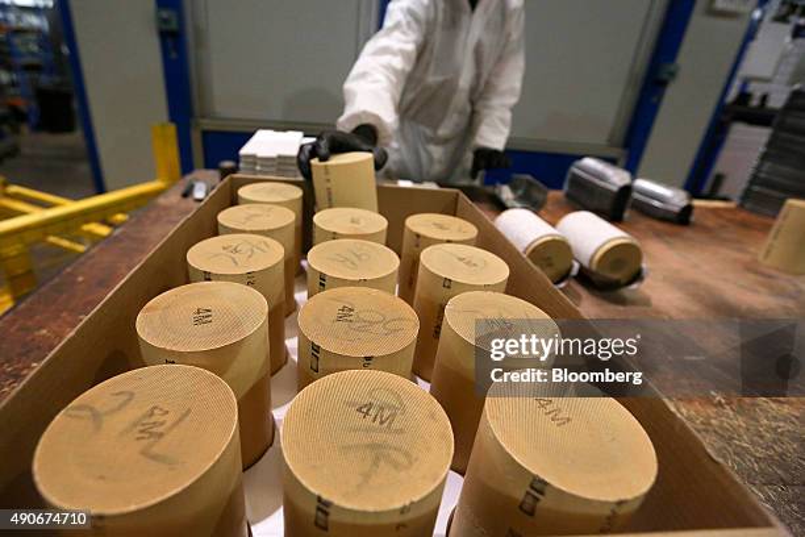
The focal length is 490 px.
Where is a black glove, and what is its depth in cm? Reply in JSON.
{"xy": [340, 146], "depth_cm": 77.3}
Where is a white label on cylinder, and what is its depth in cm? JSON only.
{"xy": [587, 233], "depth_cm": 75.8}
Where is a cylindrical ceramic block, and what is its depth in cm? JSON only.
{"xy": [217, 348], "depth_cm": 40.5}
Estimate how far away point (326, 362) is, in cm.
43.0
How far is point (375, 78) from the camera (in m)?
0.913
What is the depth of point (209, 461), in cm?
33.2
